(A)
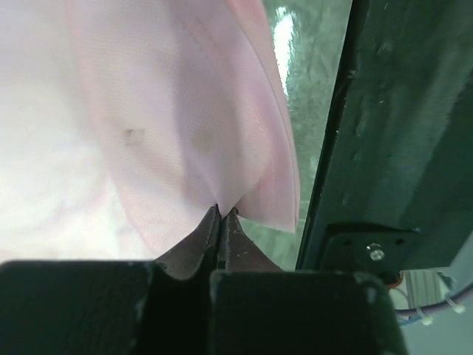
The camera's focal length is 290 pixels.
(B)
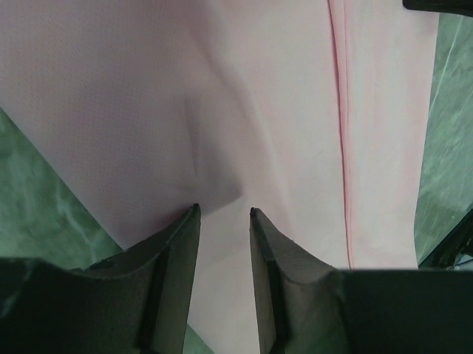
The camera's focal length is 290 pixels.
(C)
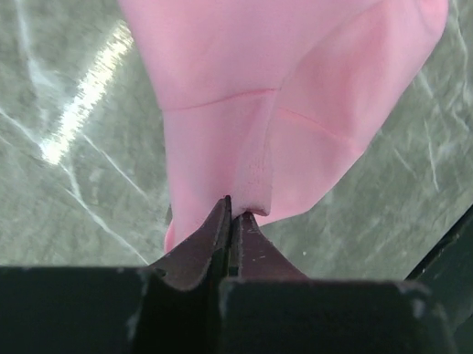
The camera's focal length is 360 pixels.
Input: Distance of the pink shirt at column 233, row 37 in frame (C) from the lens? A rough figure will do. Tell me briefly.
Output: Roughly 174 mm.
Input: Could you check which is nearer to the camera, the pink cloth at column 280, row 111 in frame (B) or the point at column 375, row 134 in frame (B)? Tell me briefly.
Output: The pink cloth at column 280, row 111 in frame (B).
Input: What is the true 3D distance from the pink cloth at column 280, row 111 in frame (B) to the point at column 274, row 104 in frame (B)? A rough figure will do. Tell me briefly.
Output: roughly 7 mm
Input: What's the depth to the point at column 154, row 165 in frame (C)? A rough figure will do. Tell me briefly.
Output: 201 mm or so.
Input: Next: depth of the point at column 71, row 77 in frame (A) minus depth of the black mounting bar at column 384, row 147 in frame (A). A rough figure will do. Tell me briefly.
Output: Close to -29 mm.
